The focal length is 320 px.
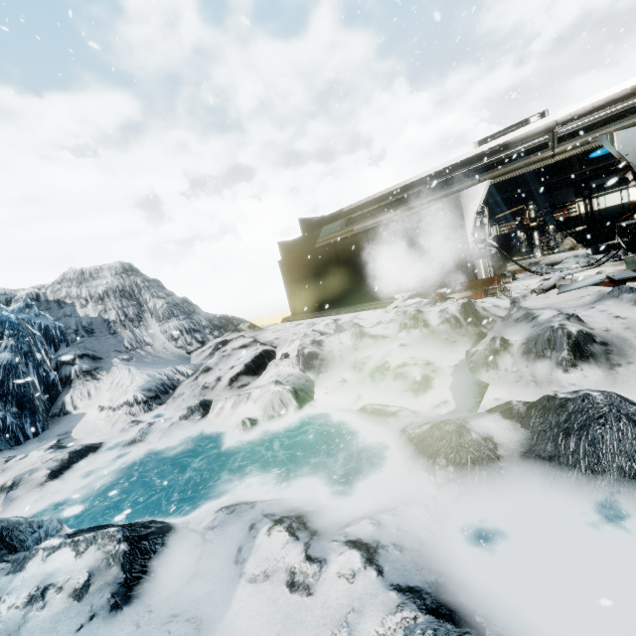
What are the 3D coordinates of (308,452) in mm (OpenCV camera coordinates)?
(-152, 2173, 5133)

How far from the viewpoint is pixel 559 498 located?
295 centimetres

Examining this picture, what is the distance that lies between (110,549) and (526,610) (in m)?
3.60

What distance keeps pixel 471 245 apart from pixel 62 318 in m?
16.1

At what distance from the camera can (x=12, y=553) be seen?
3.53m

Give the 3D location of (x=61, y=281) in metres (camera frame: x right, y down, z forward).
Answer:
(-12.04, -1.70, 14.91)

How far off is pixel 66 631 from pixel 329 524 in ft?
7.43

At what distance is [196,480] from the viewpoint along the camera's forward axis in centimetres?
515

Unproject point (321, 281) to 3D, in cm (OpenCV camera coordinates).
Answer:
(15, -157, 1376)

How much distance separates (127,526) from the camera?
11.1 feet

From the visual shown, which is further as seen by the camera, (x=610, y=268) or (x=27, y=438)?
(x=27, y=438)

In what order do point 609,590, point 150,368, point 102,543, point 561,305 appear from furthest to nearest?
point 150,368
point 561,305
point 102,543
point 609,590

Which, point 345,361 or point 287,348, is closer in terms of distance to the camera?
point 345,361

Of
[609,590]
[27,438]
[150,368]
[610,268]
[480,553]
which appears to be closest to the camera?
[609,590]

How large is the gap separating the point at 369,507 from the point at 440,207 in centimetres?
916

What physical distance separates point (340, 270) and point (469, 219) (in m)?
5.29

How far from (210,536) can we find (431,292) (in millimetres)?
8711

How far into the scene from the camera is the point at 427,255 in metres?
10.6

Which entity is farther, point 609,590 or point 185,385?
point 185,385

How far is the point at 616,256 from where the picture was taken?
7.89m

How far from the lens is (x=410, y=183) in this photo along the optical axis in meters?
13.0

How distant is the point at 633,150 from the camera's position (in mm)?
6480

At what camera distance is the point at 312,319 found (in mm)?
13359
